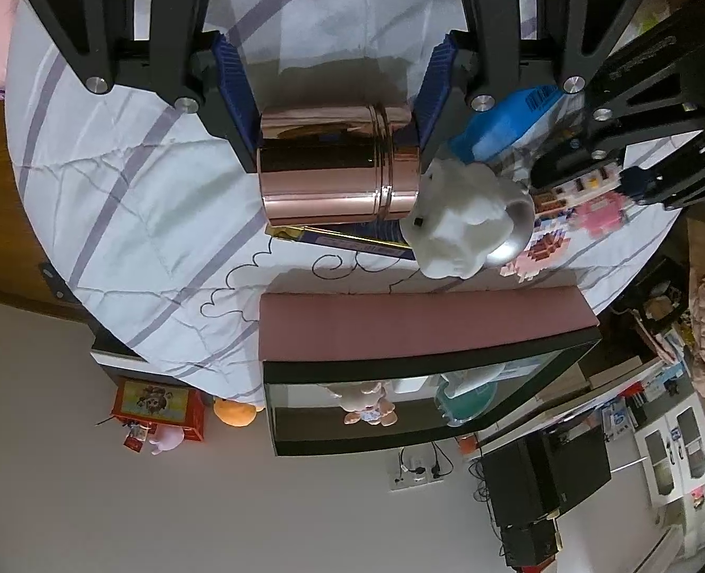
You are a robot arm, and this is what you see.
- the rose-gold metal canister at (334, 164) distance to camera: 8.9 centimetres.
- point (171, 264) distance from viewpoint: 16.2 centimetres.
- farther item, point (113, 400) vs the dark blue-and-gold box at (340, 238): Point (113, 400).
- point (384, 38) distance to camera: 9.2 centimetres.
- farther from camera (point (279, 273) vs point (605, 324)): Point (605, 324).
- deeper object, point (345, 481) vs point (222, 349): Point (345, 481).
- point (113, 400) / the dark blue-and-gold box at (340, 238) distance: 145.6 centimetres.
